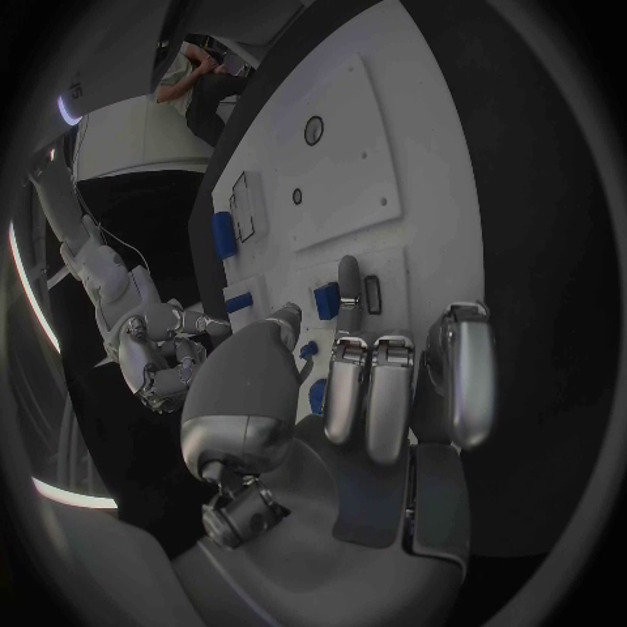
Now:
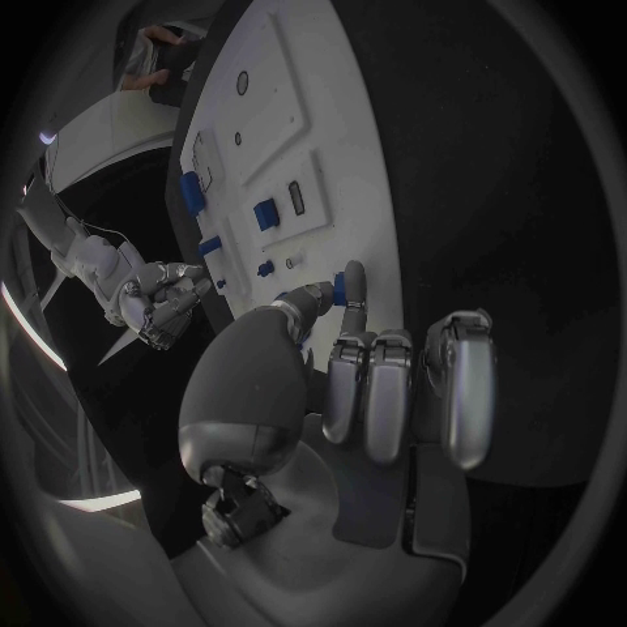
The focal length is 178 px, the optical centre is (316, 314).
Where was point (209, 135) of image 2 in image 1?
[255, 178]
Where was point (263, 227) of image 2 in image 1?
[324, 316]
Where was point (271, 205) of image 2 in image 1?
[335, 291]
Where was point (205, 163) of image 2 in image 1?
[247, 210]
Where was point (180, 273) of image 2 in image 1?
[201, 328]
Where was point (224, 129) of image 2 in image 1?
[275, 177]
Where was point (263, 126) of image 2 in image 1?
[338, 193]
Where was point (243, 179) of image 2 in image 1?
[297, 246]
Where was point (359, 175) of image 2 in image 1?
[453, 292]
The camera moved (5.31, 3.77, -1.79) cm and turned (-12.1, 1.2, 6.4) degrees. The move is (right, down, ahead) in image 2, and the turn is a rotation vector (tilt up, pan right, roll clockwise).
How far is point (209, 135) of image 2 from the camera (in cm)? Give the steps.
Match in image 1: (255, 178)
Lens distortion: too large to triangulate
Depth by eye ≈ 17.2 cm
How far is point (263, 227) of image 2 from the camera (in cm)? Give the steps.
Match in image 1: (324, 316)
Lens distortion: too large to triangulate
Depth by eye ≈ 16.0 cm
